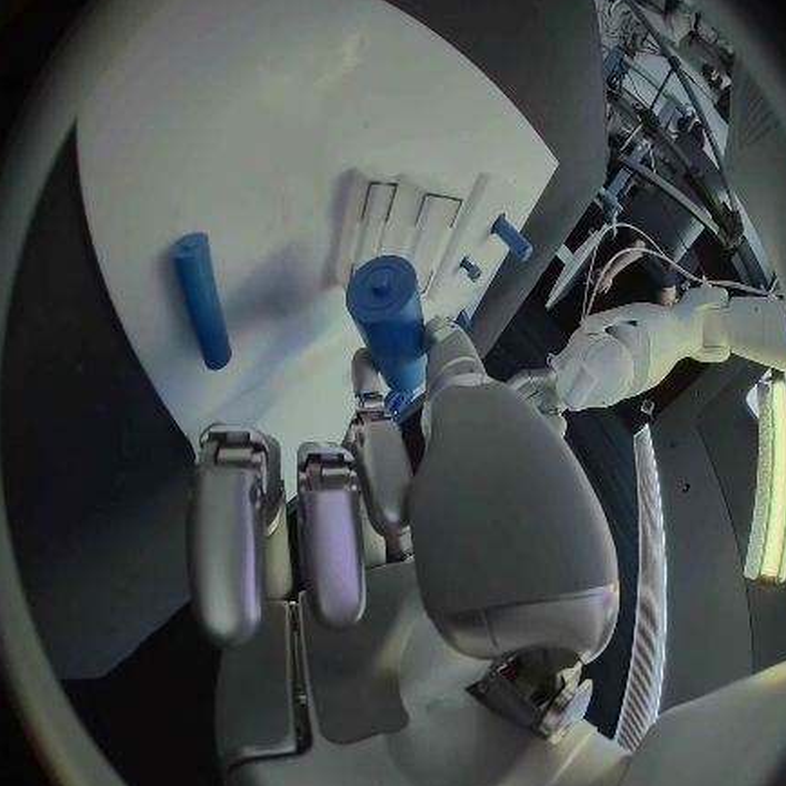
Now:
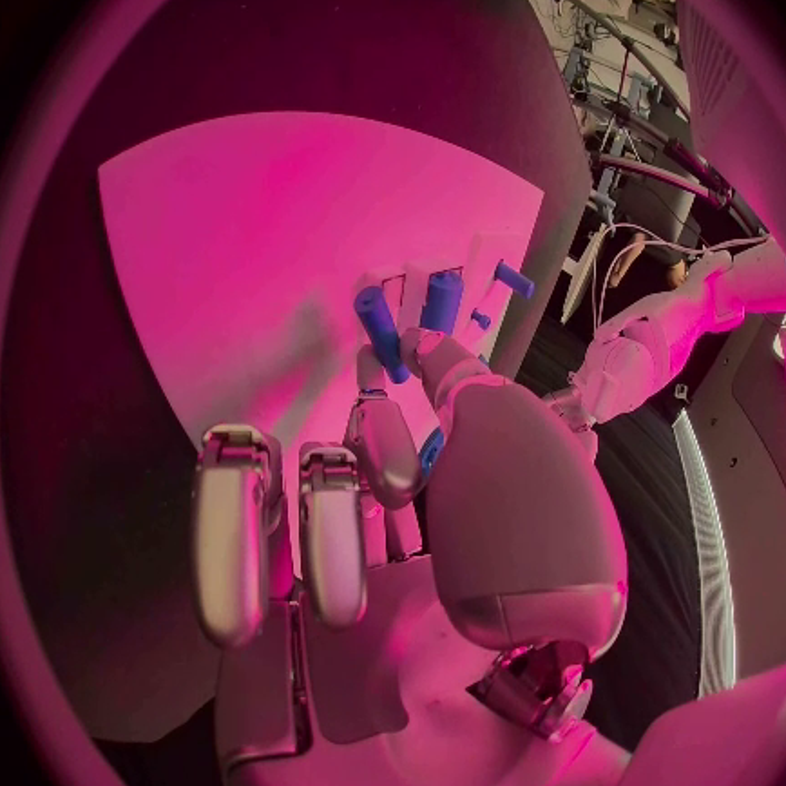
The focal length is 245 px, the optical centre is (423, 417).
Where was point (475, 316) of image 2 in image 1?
[465, 263]
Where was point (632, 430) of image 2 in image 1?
[594, 427]
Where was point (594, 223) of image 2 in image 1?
[597, 221]
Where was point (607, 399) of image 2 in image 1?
[582, 390]
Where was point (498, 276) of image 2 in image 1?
[497, 230]
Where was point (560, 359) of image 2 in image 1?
[538, 341]
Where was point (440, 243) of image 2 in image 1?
[443, 169]
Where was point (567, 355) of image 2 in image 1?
[545, 340]
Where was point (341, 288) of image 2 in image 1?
[322, 180]
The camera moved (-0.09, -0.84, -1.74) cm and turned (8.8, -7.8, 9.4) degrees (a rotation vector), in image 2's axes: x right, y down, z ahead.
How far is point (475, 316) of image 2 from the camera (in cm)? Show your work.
In image 1: (465, 263)
Lens distortion: too large to triangulate
Depth by eye: about 24.9 cm
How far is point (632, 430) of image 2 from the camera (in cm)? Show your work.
In image 1: (594, 427)
Lens distortion: too large to triangulate
Depth by eye: about 167.3 cm
